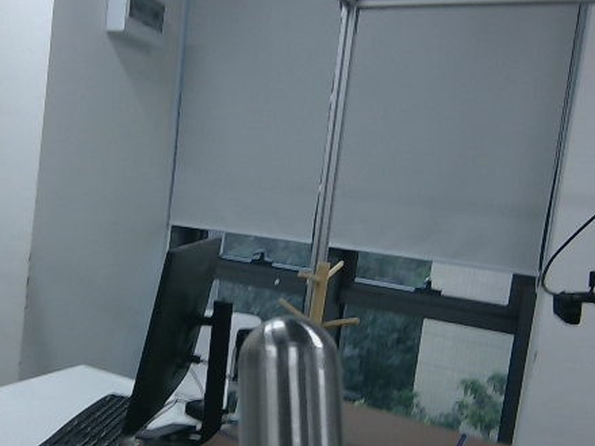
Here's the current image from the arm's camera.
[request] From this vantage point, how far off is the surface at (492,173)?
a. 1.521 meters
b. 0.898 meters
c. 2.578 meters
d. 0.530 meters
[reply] c
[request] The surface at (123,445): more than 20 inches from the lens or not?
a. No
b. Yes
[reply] b
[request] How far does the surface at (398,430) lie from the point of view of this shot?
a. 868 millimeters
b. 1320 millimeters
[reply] b
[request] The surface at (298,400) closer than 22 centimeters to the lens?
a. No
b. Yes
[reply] b
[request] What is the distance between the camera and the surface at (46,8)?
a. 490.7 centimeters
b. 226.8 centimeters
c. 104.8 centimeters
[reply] b
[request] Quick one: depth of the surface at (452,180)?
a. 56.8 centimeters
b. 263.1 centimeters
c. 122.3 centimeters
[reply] b
